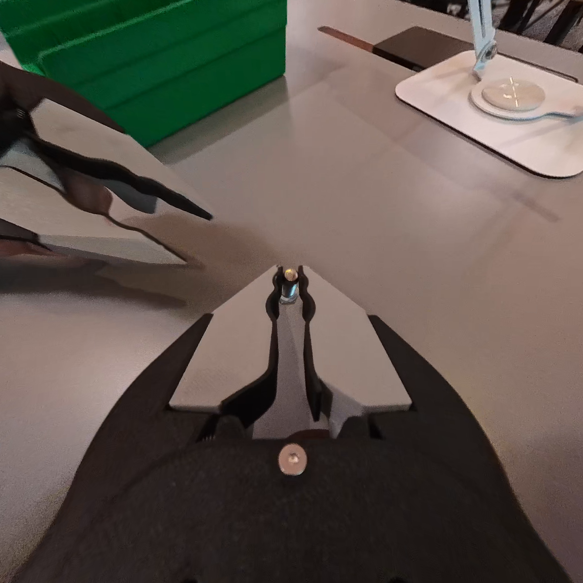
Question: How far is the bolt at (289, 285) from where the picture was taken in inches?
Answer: Somewhere near 5.6 inches.

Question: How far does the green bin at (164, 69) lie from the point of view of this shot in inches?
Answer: 10.1 inches or so.

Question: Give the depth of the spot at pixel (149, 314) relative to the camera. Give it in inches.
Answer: 7.9 inches from the camera.

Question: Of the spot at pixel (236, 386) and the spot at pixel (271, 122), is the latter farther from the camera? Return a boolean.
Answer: true

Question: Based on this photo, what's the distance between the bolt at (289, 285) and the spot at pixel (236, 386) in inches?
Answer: I get 3.2 inches.

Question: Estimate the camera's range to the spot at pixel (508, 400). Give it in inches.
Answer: About 6.1 inches from the camera.

